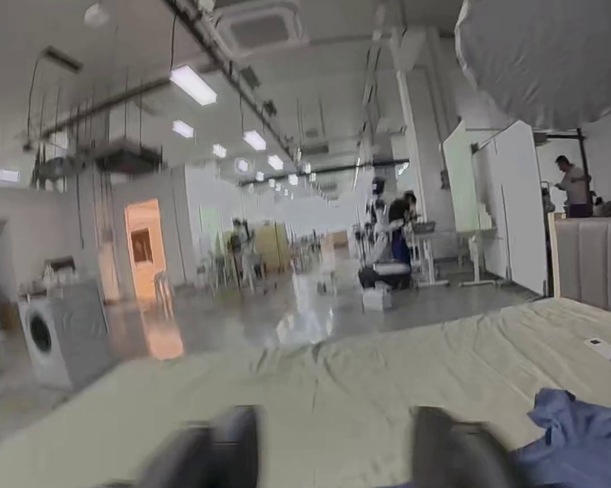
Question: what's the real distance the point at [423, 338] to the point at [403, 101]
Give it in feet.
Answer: 20.9 ft.

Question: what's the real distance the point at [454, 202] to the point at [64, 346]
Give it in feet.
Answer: 16.5 ft.

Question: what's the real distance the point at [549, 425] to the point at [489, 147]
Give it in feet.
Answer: 12.7 ft.

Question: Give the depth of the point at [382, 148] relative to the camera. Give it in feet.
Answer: 26.1 ft.

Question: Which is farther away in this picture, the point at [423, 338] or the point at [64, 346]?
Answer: The point at [64, 346].

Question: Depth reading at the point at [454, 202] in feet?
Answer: 14.8 ft.

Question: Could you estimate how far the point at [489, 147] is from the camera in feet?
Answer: 11.4 ft.

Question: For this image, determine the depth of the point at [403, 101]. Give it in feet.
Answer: 20.4 ft.

